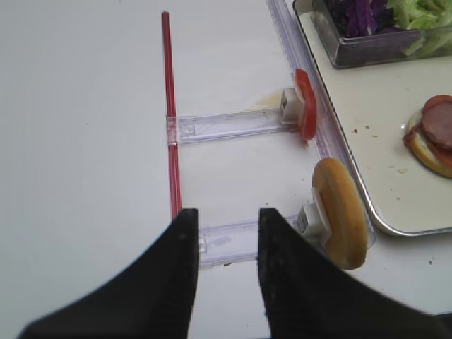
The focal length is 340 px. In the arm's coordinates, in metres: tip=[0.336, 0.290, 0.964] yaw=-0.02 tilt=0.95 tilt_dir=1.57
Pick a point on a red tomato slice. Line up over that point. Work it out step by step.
Red tomato slice: at (308, 126)
Going straight down, the gripper lands at: (230, 321)
Offset right in the image ≈ 0.083 m
Offset up in the image ≈ 0.176 m
Image right, in the arm's axes = (cos(yaw), sin(yaw)) = (cos(-0.02), sin(-0.02)) = (1.000, -0.020)
Image up, in the arm's axes = (-sin(yaw), cos(yaw)) = (0.020, 1.000)
Move = offset right · image right + offset up · image up = 0.083 · (1.000, -0.020) + 0.176 · (0.020, 1.000) = (0.087, 0.174) m
Goal = tip + move = (0.336, 0.290) + (0.087, 0.174) = (0.423, 0.464) m
Length of the move = √(0.087² + 0.174²) = 0.195 m
Lined up before the move (within 0.02 m)? 0.195 ≥ 0.02, so no
